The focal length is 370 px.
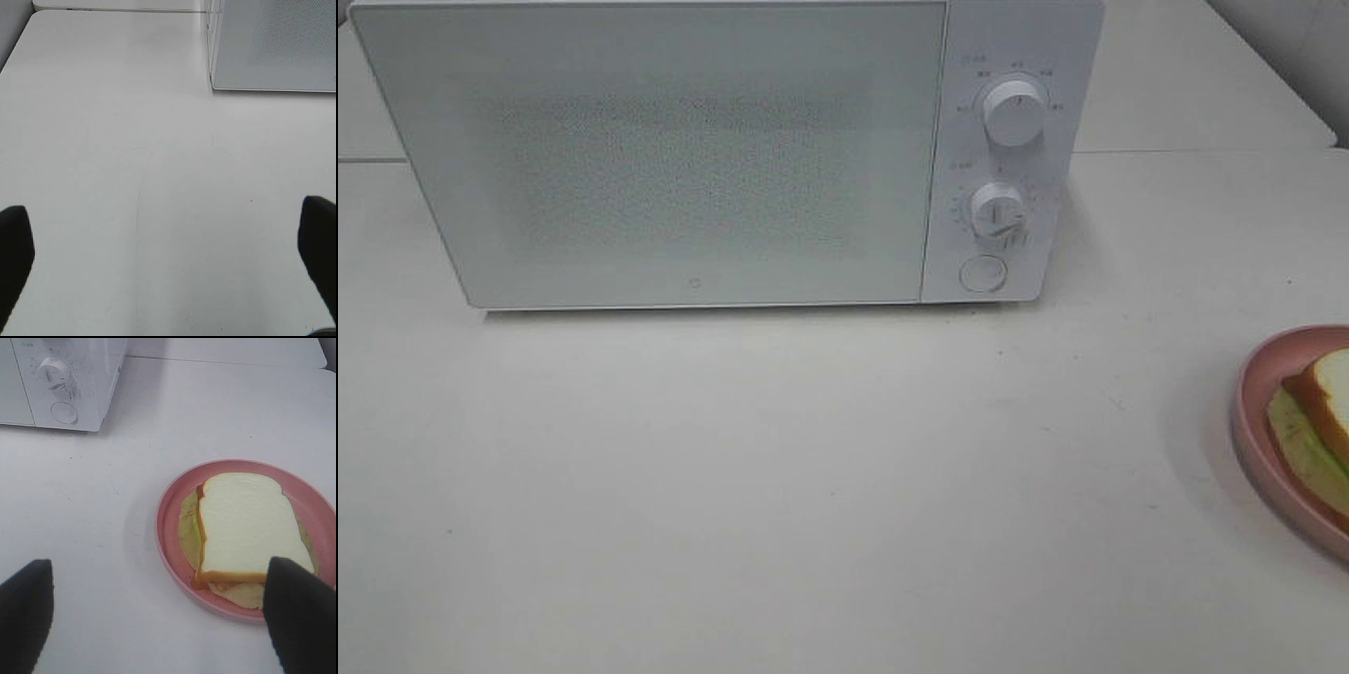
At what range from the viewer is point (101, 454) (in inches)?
20.33

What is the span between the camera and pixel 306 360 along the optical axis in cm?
70.7

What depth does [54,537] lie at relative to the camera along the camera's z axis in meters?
0.424

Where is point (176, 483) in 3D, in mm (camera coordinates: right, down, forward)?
(10, -27, 443)

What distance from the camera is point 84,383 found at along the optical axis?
0.459 m

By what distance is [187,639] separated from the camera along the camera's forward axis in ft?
1.177

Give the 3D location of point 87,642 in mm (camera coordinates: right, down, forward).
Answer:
(-76, 128, 353)

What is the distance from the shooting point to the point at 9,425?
546mm

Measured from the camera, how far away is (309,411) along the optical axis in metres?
0.601

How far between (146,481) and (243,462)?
128 millimetres

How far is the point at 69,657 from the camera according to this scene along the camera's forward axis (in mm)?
343

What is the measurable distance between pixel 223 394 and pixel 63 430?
10.76 inches

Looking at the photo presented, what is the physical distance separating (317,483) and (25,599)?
18.49 inches

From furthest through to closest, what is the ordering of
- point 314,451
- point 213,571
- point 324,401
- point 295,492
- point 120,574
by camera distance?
1. point 324,401
2. point 314,451
3. point 295,492
4. point 120,574
5. point 213,571

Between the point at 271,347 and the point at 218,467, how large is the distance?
0.406 m

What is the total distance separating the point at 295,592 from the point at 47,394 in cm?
45.4

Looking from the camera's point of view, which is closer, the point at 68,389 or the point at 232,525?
the point at 232,525

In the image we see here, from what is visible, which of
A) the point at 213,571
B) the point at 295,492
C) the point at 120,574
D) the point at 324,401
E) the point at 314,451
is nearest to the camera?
the point at 213,571

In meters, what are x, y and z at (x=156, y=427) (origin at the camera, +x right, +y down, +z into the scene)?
(-0.017, -0.121, 0.560)

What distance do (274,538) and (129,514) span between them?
17.3 centimetres

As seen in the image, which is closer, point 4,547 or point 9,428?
point 4,547

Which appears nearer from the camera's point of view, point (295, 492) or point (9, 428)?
point (295, 492)

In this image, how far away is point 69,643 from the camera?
0.351 m
